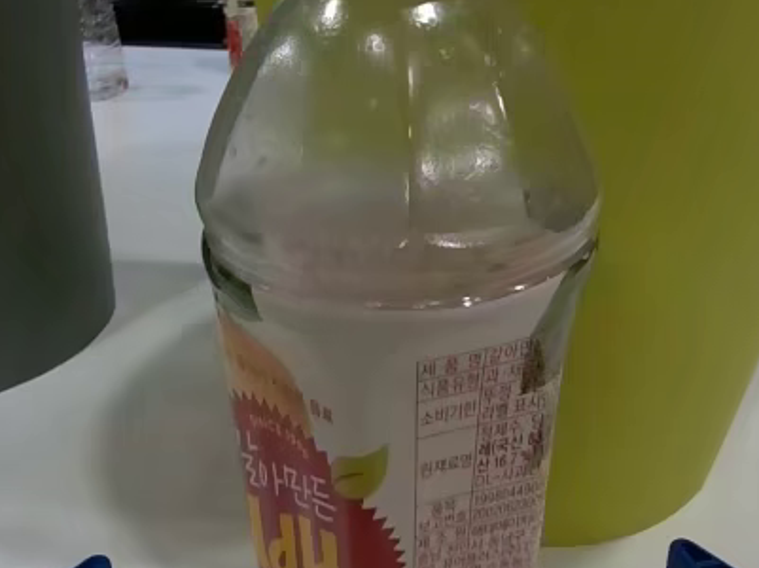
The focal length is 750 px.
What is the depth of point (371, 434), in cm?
11.5
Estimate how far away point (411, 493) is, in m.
0.122
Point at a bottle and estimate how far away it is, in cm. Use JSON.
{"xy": [398, 216], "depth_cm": 10.0}
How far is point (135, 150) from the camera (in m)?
0.627
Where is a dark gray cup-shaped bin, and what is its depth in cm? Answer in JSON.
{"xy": [23, 230], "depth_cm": 31.2}
